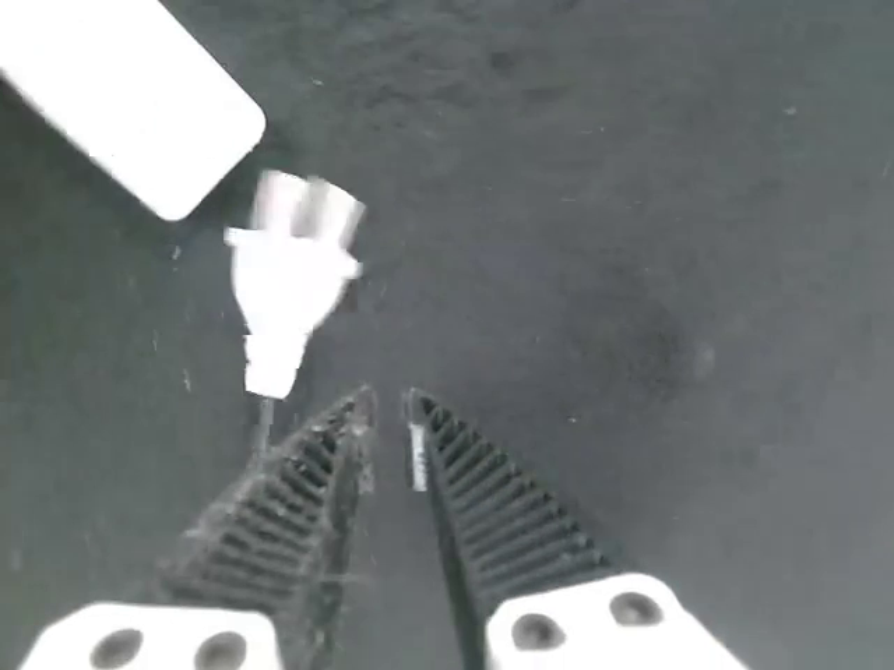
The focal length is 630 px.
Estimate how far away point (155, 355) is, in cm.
15.5
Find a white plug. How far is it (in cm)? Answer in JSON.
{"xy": [294, 264], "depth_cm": 15.2}
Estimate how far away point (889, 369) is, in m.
0.240
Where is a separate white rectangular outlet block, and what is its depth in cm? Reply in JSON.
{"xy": [113, 70], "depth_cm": 12.1}
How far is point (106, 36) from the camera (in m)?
0.120
